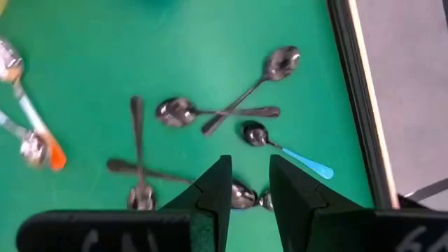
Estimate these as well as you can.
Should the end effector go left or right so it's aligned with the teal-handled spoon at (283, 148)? right
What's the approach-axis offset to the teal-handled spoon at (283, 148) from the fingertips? approx. 212 millimeters
